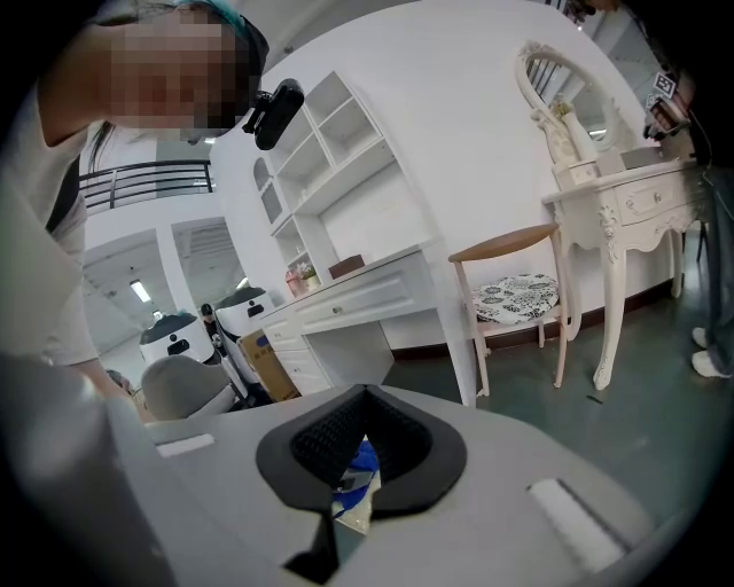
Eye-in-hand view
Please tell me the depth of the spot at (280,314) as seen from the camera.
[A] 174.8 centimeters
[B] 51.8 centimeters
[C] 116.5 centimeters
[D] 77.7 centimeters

D

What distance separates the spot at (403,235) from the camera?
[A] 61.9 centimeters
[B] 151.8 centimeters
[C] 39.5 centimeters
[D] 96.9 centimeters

D

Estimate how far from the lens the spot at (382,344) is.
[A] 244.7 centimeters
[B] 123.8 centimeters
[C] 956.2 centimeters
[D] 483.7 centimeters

B

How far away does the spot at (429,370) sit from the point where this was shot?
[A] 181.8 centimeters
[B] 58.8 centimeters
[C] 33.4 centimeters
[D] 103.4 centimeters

D

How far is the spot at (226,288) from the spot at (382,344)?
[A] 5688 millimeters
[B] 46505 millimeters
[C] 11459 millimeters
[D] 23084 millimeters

A

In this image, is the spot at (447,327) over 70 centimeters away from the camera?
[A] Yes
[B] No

B

